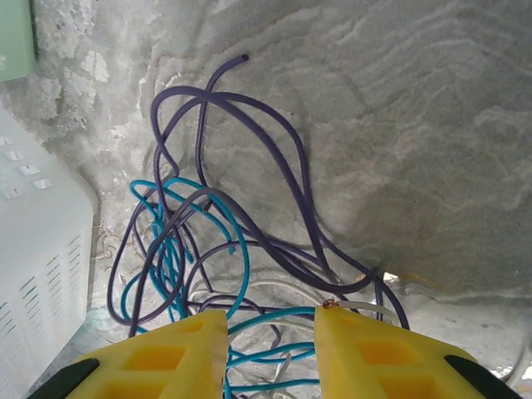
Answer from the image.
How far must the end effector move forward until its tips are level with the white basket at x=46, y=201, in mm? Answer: 65 millimeters
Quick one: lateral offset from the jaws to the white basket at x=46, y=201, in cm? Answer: 10.2 centimeters to the left
